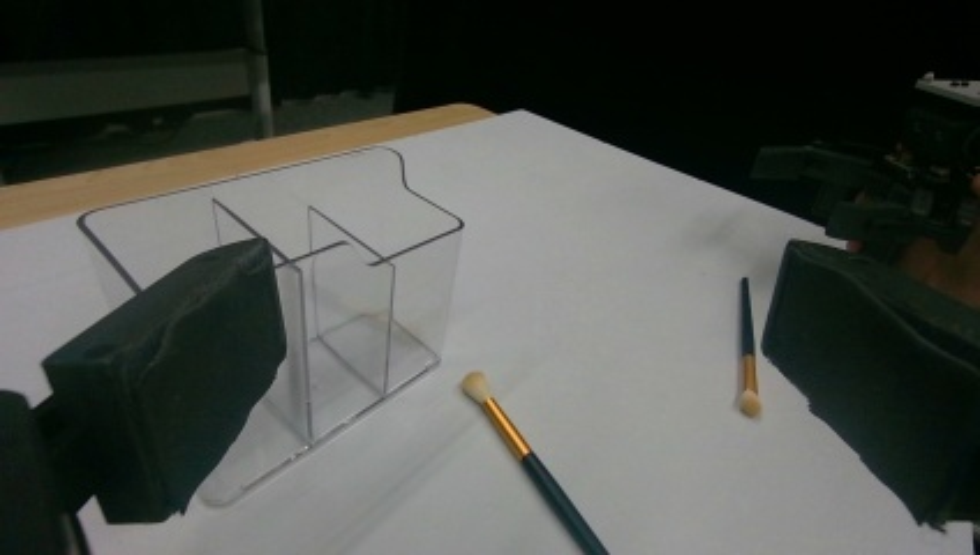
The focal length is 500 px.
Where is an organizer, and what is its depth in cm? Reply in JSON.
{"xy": [290, 206], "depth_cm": 22.1}
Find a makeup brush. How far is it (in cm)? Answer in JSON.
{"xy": [474, 382], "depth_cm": 25.7}
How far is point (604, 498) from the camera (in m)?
0.223
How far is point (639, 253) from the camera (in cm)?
41.4
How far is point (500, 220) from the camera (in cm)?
42.0
